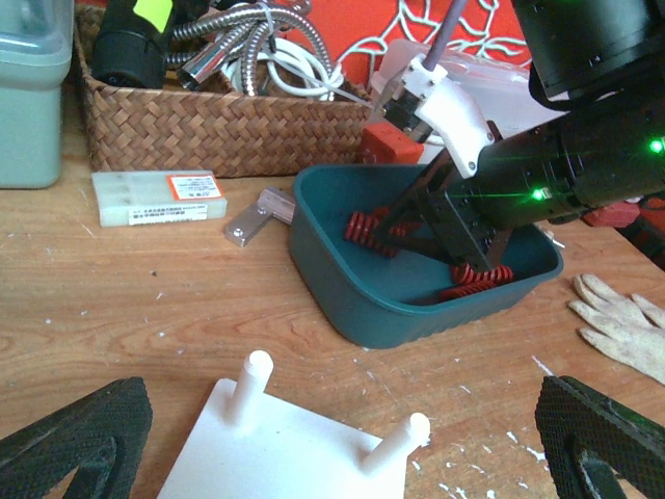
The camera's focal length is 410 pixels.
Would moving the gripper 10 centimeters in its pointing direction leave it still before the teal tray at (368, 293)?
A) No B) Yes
B
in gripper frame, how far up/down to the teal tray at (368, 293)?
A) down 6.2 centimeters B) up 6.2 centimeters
A
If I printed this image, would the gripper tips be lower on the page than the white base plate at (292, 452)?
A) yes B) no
B
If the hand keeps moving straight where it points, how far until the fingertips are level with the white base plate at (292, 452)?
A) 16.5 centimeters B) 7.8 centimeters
B
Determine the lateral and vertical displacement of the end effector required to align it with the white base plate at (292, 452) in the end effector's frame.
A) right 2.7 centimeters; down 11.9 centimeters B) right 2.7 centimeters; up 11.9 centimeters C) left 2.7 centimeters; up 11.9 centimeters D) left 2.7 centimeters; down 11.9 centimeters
D
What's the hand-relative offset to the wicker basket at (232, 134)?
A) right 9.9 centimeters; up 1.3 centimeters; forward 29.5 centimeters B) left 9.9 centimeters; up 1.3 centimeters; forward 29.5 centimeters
B
